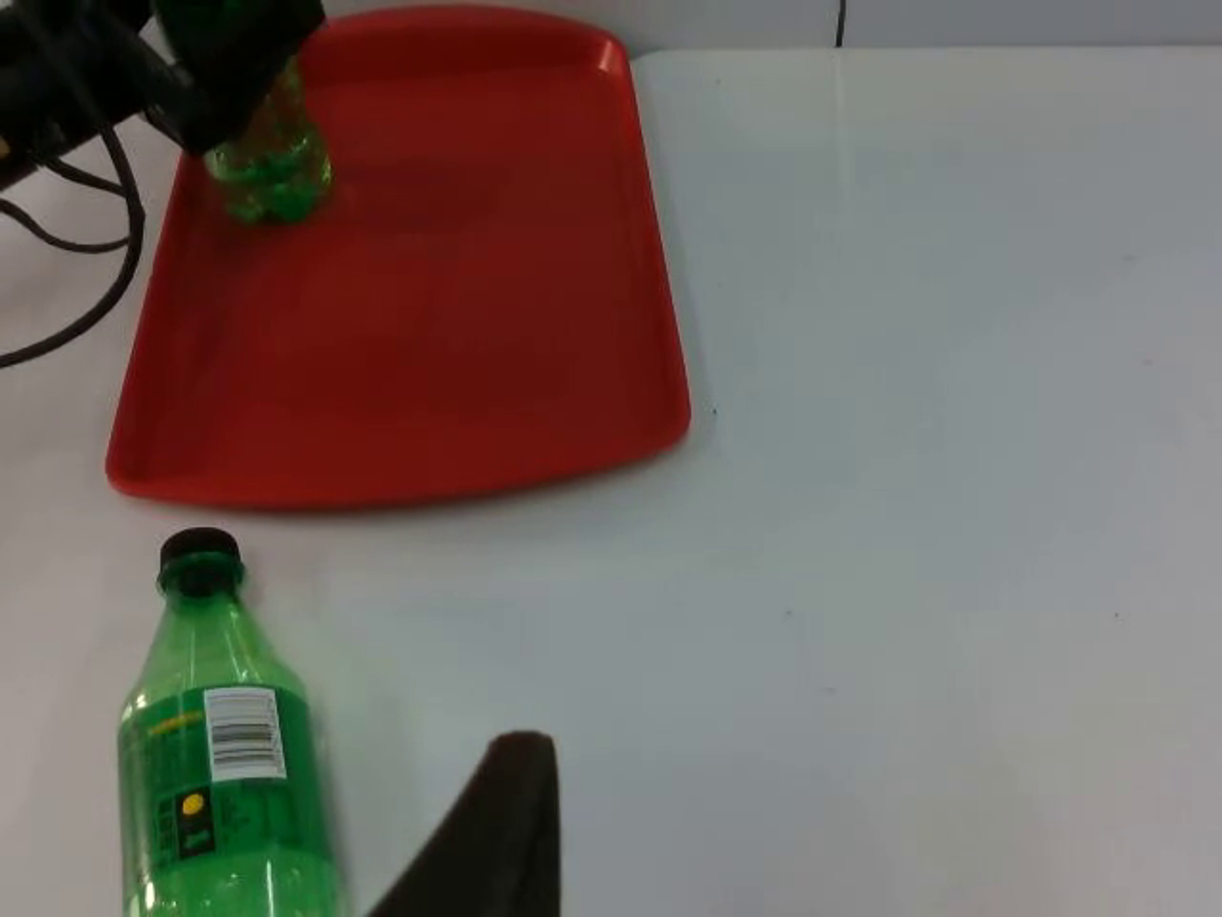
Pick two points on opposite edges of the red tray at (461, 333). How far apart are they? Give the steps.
True size ≈ 25.9 cm
Edges: (148, 294), (656, 218)
Size in pixels = √((656 − 148)² + (294 − 218)²) = 514 px
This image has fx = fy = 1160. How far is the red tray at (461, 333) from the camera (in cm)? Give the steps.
Depth = focal length × true size / size in pixels = 1160 × 25.9 / 514 = 58.5 cm
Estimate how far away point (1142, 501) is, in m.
0.488
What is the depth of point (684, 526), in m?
0.491
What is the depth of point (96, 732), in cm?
44.0
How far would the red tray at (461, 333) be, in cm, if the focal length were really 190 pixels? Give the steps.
Depth = focal length × true size / size in pixels = 190 × 25.9 / 514 = 9.6 cm
